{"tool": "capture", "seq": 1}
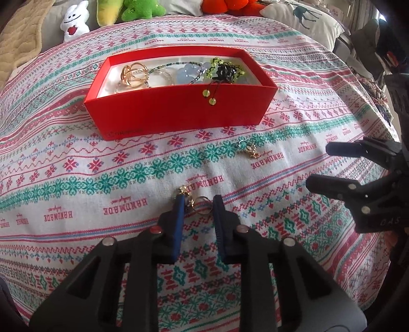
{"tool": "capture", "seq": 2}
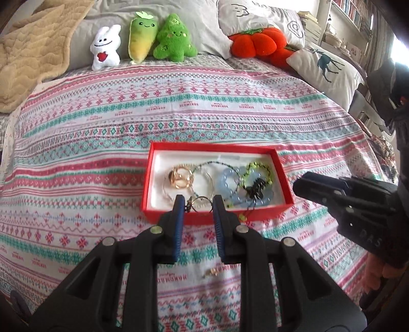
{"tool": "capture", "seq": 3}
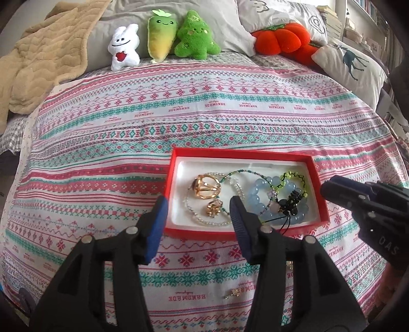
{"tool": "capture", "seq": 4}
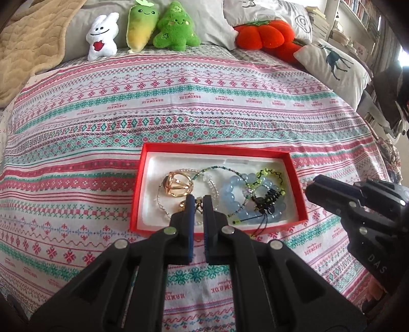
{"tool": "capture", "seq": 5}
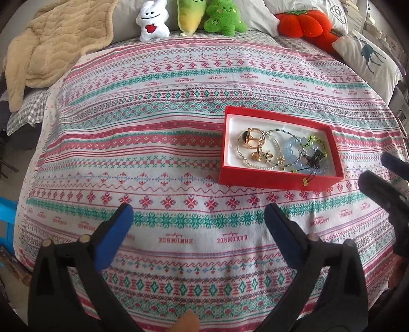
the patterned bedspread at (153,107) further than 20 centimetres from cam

Yes

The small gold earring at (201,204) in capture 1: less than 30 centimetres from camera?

Yes

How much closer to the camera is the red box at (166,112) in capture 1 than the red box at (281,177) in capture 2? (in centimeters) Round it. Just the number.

6

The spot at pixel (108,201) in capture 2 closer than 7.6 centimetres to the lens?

No

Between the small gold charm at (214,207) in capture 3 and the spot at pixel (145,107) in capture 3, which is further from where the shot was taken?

spot at pixel (145,107) in capture 3

